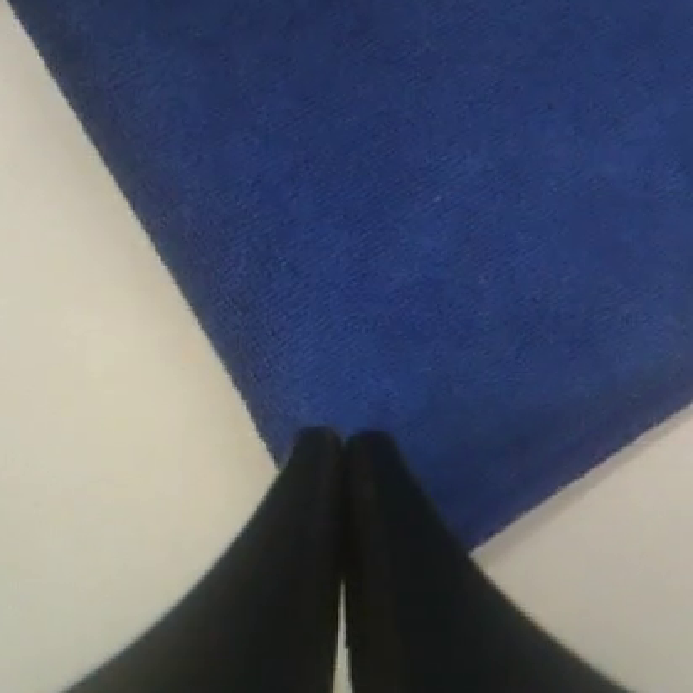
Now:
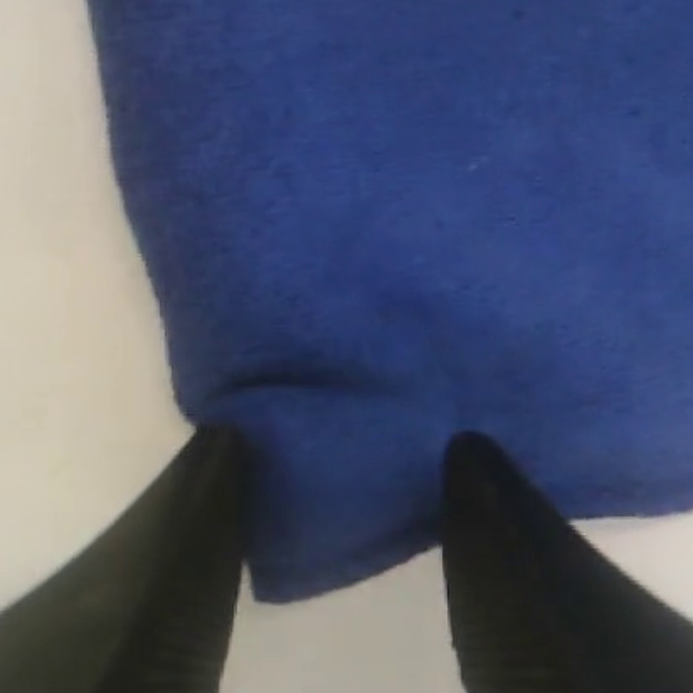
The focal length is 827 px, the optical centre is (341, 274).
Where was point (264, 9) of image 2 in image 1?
[238, 182]
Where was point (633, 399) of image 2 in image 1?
[620, 337]
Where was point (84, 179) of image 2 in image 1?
[168, 335]
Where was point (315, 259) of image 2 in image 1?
[334, 328]
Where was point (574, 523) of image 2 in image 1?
[617, 447]
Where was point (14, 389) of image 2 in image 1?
[175, 484]
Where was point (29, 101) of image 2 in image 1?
[119, 301]
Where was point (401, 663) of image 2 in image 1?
[516, 593]
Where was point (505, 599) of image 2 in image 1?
on the gripper
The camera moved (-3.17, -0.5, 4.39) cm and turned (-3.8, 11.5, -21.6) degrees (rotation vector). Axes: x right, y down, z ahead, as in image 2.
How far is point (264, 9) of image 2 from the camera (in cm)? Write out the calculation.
Same point in image 1: (238, 182)
Lens distortion: small
Without the rotation = (238, 182) rotated by (3.8, -11.5, 21.6) degrees = (120, 57)
Shift in x = 120 - 264 = -144 px
Pixels from centre = 120 - 341 = -221 px
Depth = (focal length × move right - pixels from centre × move ahead) / shift = (827 × (-3.17) - (-221) × 4.39) / (-144) = (-2621.59 - (-970.19)) / (-144) = -1651.4 / (-144) = 11.5 cm
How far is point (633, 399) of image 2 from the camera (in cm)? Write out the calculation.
Same point in image 1: (620, 337)
Lens distortion: small
Without the rotation = (620, 337) rotated by (3.8, -11.5, 21.6) degrees = (417, 345)
Shift in x = 417 - 633 = -216 px
Pixels from centre = 417 - 341 = 76 px
Depth = (focal length × move right - pixels from centre × move ahead) / shift = (827 × (-3.17) - 76 × 4.39) / (-216) = (-2621.59 - 333.64) / (-216) = -2955.23 / (-216) = 13.7 cm
